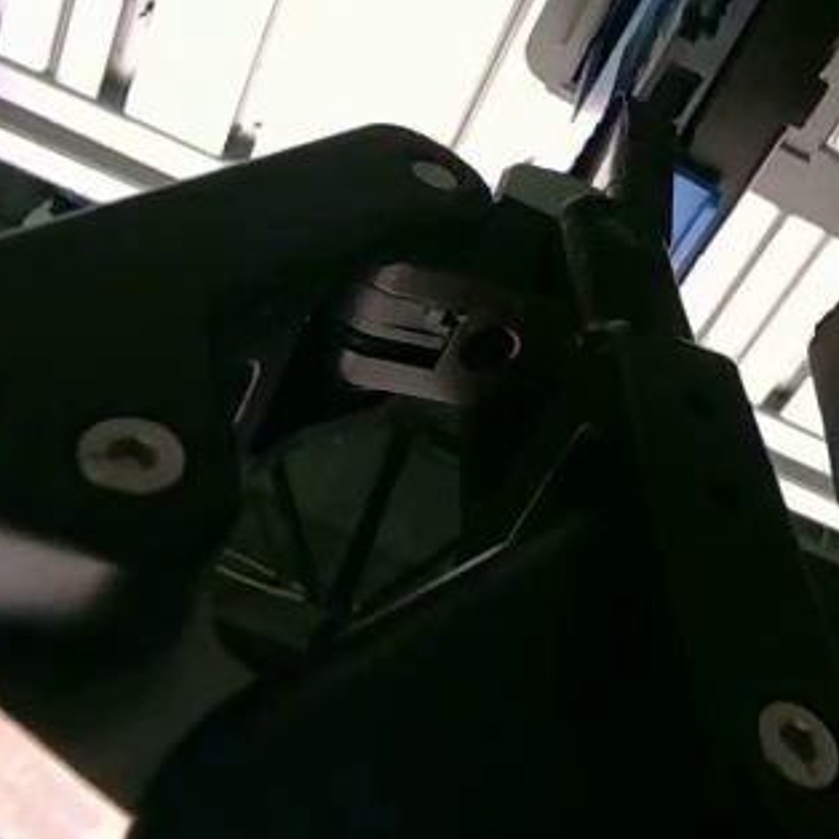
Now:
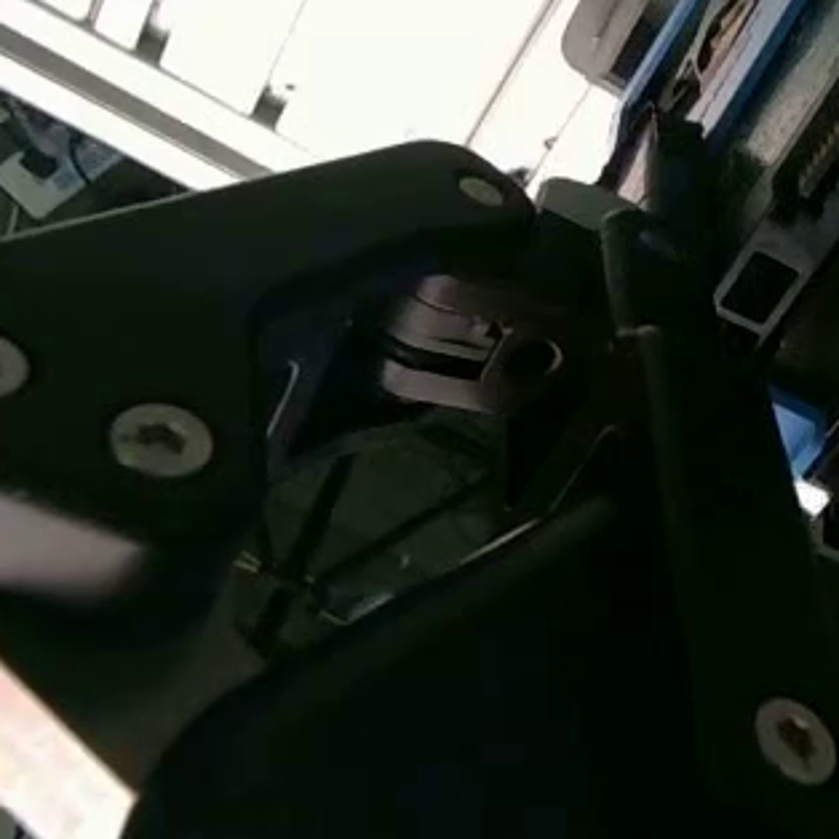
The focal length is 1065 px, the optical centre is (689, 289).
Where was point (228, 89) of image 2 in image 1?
[195, 131]
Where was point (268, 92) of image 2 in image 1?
[237, 131]
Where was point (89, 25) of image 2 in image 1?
[50, 76]
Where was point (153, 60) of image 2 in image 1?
[117, 107]
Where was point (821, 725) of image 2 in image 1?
on the gripper
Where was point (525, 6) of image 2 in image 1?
[489, 25]
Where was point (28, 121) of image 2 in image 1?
hidden
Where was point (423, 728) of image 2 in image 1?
on the gripper
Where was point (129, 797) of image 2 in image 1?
on the gripper
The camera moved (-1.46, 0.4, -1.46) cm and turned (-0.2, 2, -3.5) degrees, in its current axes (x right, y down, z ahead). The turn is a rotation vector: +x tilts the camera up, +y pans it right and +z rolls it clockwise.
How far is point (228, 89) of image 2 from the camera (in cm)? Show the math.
Match in image 1: (195, 131)
Lens distortion: small
Without the rotation = (195, 131) rotated by (0.2, -2, 3.5) degrees = (160, 93)
Disparity in x = 160 - 228 = -68 px
Pixels from centre = 160 - 689 = -529 px
Depth = (focal length * move right - pixels from centre * move ahead) / disparity = (1065 * (-1.46) - (-529) * (-1.46)) / (-68) = (-1554.9 - 772.34) / (-68) = -2327.24 / (-68) = 34.2 cm
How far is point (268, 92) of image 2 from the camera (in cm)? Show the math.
Match in image 1: (237, 131)
Lens distortion: small
Without the rotation = (237, 131) rotated by (0.2, -2, 3.5) degrees = (203, 96)
Disparity in x = 203 - 268 = -65 px
Pixels from centre = 203 - 689 = -486 px
Depth = (focal length * move right - pixels from centre * move ahead) / disparity = (1065 * (-1.46) - (-486) * (-1.46)) / (-65) = (-1554.9 - 709.56) / (-65) = -2264.46 / (-65) = 34.8 cm
